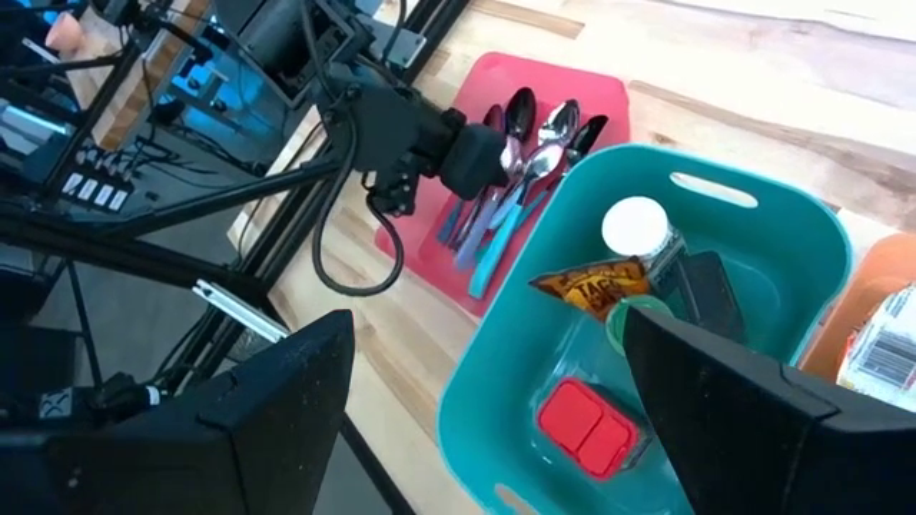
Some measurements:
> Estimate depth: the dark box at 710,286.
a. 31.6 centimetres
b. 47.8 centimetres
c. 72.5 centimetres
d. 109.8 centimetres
a
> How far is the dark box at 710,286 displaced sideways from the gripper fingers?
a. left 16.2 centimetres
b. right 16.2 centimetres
b
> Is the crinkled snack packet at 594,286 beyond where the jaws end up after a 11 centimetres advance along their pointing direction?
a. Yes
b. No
a
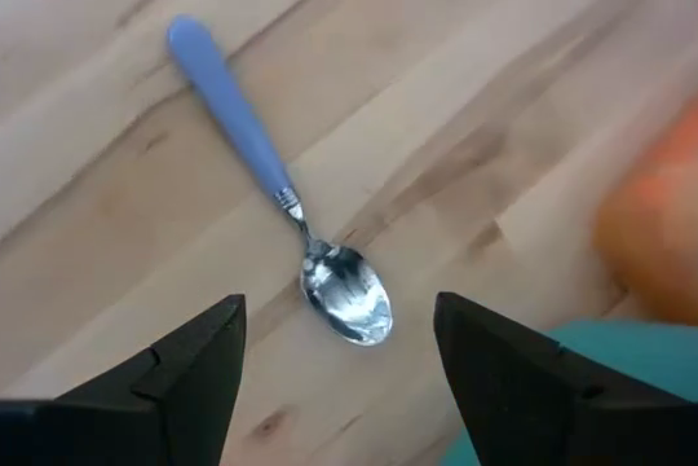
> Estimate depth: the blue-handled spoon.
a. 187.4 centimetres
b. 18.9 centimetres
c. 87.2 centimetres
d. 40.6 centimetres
b
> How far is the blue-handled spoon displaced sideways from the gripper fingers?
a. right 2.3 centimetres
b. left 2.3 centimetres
b
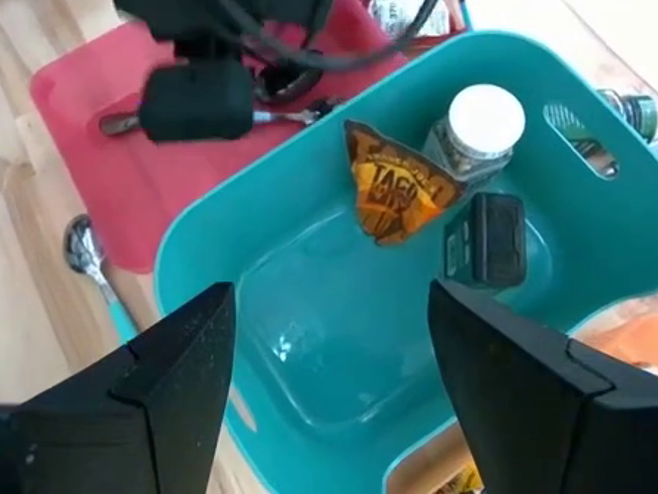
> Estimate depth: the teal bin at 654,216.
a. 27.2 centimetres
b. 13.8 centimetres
a
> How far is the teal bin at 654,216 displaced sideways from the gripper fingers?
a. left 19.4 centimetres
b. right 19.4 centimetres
b
